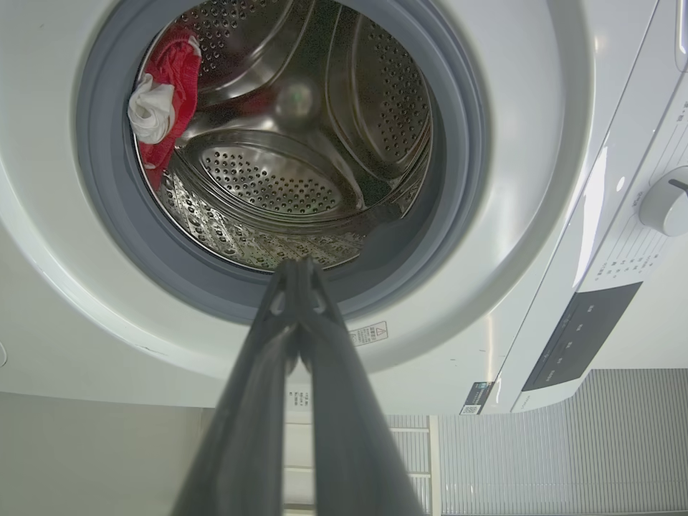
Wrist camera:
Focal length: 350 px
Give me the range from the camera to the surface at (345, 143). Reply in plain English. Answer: The depth is 65.6 cm.
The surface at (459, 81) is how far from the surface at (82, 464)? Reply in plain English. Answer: Estimated: 98.2 cm.
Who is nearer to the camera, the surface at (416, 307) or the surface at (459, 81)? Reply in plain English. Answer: The surface at (459, 81) is closer to the camera.
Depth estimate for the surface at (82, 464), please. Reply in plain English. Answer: 70.5 cm.
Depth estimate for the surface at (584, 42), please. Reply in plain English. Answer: I'd estimate 24.2 cm.
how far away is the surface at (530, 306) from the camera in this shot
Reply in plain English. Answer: About 37.2 cm.
